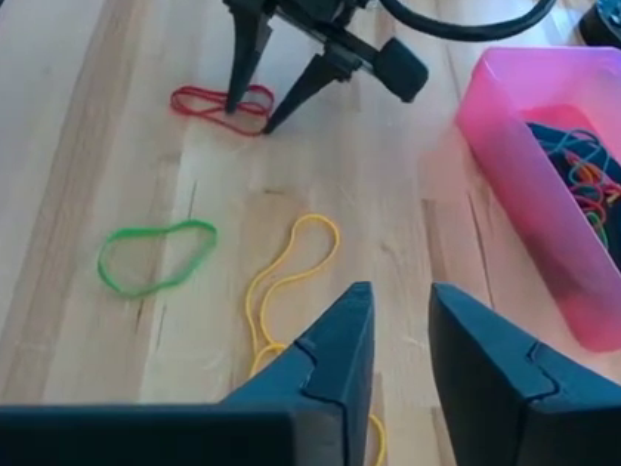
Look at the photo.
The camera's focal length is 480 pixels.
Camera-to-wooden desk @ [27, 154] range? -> From where the picture was taken, the wooden desk @ [27, 154] is about 12.5 in away.
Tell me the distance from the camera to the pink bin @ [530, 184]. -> The distance between the lens and the pink bin @ [530, 184] is 13.6 in.
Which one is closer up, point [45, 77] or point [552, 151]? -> For point [45, 77] versus point [552, 151], closer to the camera is point [45, 77].
